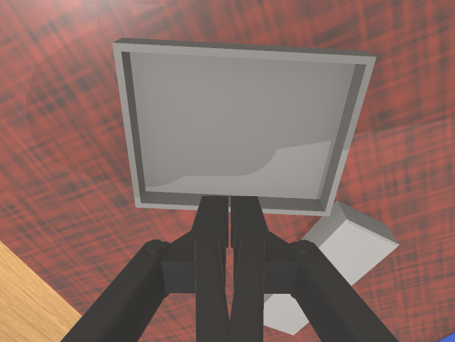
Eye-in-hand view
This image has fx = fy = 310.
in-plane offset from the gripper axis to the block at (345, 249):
7 cm right, 6 cm down
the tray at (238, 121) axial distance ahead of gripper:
6 cm
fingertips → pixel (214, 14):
9 cm
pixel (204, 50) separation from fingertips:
7 cm
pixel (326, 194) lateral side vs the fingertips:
right
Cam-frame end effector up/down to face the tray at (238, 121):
up
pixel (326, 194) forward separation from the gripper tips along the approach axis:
6 cm
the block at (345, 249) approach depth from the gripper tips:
5 cm
